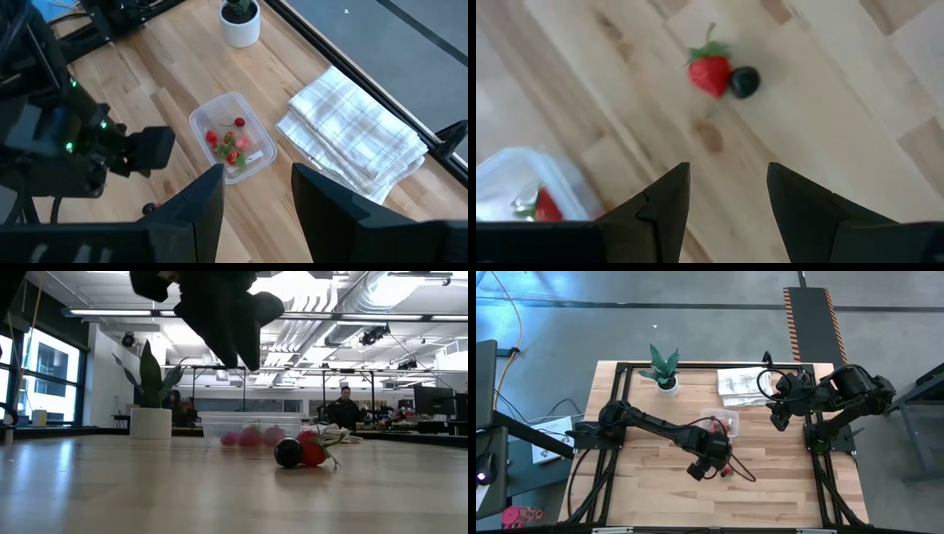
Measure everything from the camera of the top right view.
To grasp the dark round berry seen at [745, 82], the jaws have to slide right.
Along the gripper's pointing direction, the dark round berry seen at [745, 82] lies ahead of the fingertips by 0.08m.
